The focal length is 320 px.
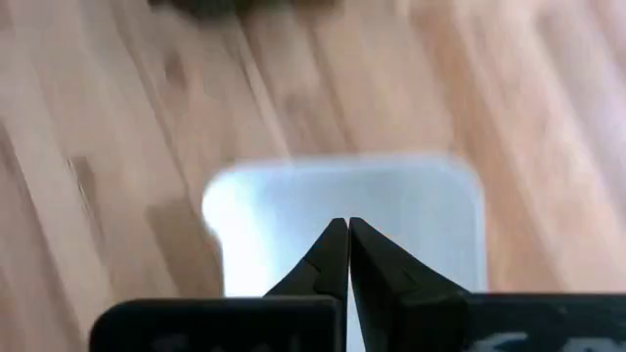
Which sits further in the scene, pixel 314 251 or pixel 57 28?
pixel 57 28

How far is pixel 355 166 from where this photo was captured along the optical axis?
0.261 metres

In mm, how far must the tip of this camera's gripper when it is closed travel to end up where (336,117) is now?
167

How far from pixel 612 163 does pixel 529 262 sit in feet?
0.338

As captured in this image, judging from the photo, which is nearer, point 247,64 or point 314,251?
point 314,251

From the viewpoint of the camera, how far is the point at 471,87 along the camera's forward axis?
0.846 feet

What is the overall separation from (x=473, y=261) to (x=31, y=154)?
0.386m

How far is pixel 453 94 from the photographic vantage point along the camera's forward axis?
0.259 m

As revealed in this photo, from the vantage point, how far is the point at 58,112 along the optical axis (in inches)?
10.75

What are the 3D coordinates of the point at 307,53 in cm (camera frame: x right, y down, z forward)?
(-0.9, -10.3, 26.4)

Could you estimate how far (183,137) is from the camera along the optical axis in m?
0.268

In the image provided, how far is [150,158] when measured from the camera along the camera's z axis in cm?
26.9

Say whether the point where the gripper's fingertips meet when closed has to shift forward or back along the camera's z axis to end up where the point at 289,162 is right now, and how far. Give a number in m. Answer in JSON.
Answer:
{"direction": "forward", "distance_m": 0.154}

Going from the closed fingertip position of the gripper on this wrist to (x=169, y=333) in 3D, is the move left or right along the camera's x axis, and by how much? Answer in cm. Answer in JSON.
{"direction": "left", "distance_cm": 2.7}

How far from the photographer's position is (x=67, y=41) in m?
0.274

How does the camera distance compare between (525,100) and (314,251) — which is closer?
(314,251)

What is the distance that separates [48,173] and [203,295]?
17.2 centimetres

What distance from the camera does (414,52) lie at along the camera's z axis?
0.260m

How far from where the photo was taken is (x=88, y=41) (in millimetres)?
273

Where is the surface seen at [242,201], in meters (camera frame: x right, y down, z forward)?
(-0.064, 0.021, 0.265)

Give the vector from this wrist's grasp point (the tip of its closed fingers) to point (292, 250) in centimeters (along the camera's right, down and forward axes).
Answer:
(-3.2, 4.3, 15.3)

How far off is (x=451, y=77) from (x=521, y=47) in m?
0.062

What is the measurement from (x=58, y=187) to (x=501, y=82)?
385mm

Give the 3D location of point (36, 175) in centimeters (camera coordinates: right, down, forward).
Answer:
(-24.5, -0.1, 27.3)

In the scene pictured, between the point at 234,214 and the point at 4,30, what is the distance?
0.260 m
